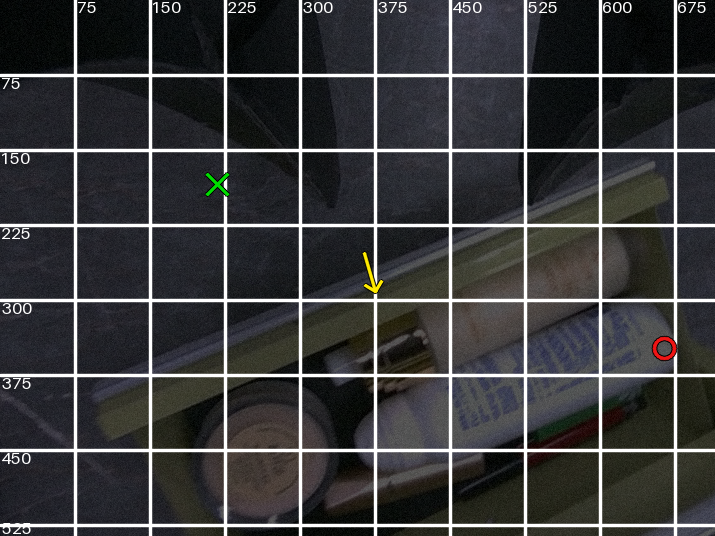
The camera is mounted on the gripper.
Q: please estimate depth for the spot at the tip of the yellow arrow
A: 0.215 m.
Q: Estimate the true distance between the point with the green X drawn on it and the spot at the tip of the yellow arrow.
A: 0.095 m.
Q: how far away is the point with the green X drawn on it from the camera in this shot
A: 0.259 m.
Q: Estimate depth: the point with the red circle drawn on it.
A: 0.243 m.
